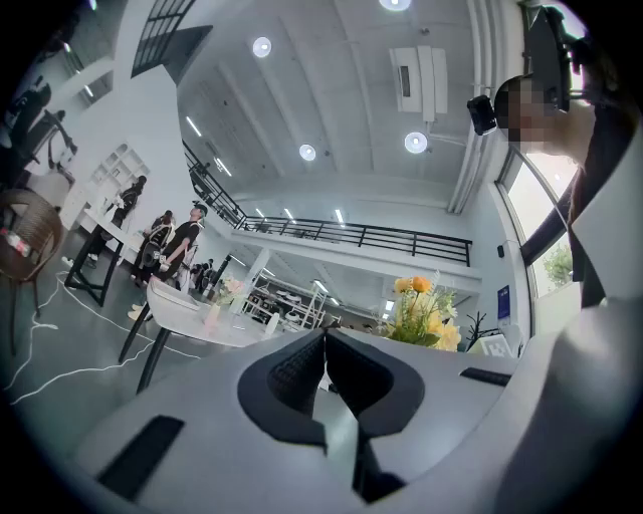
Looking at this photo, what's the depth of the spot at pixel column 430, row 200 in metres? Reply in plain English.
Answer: Looking through the camera, the spot at pixel column 430, row 200 is about 3.57 m away.
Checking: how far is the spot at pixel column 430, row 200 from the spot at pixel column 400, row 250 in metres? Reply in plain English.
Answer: The spot at pixel column 400, row 250 lies at a distance from the spot at pixel column 430, row 200 of about 1.94 m.
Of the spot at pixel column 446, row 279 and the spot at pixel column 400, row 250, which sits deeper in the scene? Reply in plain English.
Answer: Comparing how far the spot at pixel column 446, row 279 and the spot at pixel column 400, row 250 are from the camera, the farther is the spot at pixel column 400, row 250.
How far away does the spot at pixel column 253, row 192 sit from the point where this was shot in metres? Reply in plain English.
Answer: In this image, the depth of the spot at pixel column 253, row 192 is roughly 6.62 m.
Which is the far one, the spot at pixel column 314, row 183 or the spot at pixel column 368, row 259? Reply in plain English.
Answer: In this photo, of the spot at pixel column 314, row 183 and the spot at pixel column 368, row 259, the more distant one is the spot at pixel column 314, row 183.
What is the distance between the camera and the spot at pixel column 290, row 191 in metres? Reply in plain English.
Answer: The estimated depth of the spot at pixel column 290, row 191 from the camera is 5.75 m.
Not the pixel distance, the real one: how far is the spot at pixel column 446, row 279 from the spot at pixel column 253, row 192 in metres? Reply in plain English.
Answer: Measured in 3D, the distance from the spot at pixel column 446, row 279 to the spot at pixel column 253, row 192 is 7.93 m.
